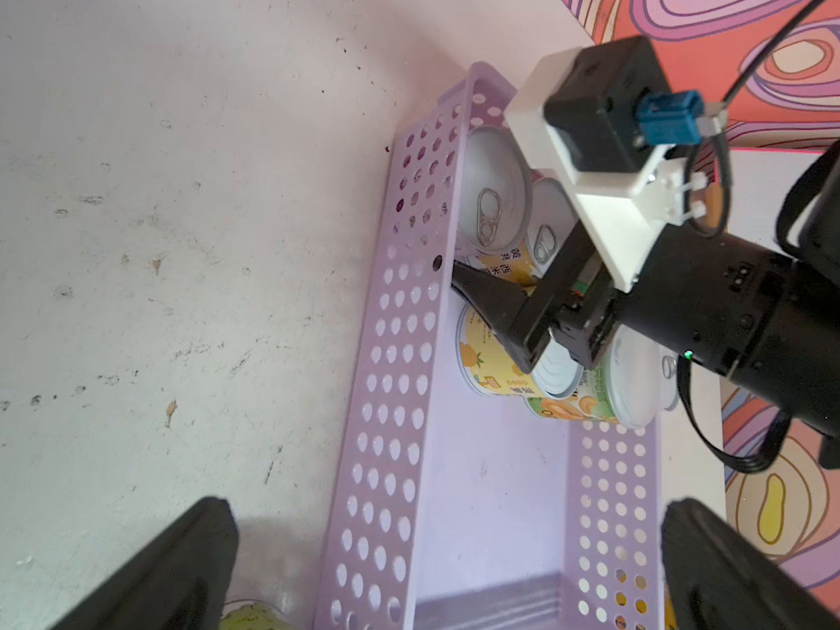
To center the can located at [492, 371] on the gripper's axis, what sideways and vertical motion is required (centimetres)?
The in-plane displacement from the gripper axis to the can located at [492, 371] amounts to 3.2 cm to the right and 11.3 cm down.
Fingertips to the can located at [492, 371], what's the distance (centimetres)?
The gap between the jaw tips and the can located at [492, 371] is about 22.0 cm.
